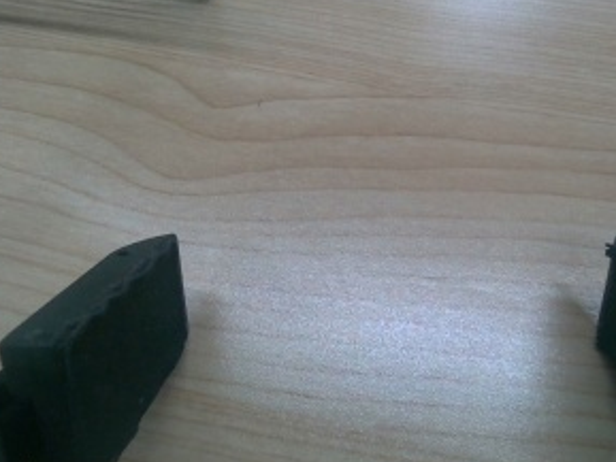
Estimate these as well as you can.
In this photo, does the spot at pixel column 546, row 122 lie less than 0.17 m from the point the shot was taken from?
Yes.

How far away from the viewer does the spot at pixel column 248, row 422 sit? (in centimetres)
About 9.3 cm.

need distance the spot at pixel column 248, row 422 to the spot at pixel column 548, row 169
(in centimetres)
About 9.4 cm.

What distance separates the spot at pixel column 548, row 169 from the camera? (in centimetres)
About 11.4 cm.

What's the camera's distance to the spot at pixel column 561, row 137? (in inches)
About 4.6 in.

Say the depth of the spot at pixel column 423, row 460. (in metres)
About 0.087 m.

